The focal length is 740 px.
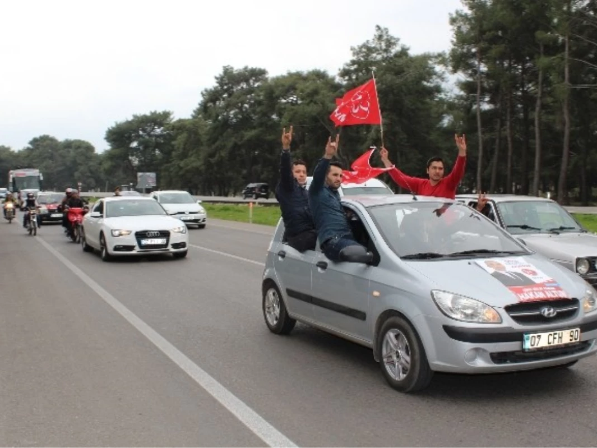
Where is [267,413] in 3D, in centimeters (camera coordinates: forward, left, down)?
(525, 22, 134)

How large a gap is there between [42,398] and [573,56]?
1907 inches

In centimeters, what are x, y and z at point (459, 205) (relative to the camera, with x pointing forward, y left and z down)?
(710, -154, -18)

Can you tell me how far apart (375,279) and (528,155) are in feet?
220

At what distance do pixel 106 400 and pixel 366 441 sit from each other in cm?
215

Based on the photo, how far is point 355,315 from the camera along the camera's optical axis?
639 centimetres

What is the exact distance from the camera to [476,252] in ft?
20.8

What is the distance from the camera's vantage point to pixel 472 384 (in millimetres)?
6055

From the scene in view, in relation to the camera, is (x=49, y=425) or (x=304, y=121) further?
(x=304, y=121)

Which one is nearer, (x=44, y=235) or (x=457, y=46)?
(x=44, y=235)

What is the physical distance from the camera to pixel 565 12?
149 ft

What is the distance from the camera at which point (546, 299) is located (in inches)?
215

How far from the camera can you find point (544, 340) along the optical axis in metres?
5.40

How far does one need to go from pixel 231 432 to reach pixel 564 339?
2.53 meters

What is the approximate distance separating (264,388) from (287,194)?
2309 mm

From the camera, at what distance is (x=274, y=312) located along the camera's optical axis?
8161 mm

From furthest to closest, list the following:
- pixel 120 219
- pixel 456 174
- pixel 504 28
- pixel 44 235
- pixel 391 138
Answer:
pixel 391 138 → pixel 504 28 → pixel 44 235 → pixel 120 219 → pixel 456 174

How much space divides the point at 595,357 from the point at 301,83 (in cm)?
7187

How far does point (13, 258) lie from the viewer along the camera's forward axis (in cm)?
1789

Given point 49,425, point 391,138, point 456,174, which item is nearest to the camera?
point 49,425

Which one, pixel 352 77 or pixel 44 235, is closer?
pixel 44 235

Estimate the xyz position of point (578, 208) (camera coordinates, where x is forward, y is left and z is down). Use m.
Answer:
(36.26, -13.62, -0.76)

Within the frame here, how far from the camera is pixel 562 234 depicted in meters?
9.97
